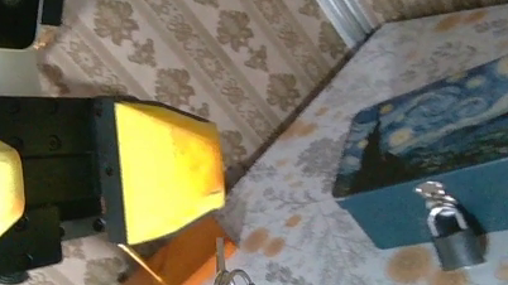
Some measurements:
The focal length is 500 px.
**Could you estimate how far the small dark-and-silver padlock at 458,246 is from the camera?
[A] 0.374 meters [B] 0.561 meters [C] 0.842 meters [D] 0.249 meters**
[A] 0.374 meters

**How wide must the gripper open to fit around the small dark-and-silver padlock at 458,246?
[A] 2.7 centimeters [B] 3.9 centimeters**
[A] 2.7 centimeters

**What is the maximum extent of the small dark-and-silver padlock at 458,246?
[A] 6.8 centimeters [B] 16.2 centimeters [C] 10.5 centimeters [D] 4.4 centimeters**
[A] 6.8 centimeters

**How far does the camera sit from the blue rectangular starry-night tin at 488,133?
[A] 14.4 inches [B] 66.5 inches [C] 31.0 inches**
[A] 14.4 inches

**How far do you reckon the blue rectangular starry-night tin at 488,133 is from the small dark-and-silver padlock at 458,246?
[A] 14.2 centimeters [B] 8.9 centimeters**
[B] 8.9 centimeters

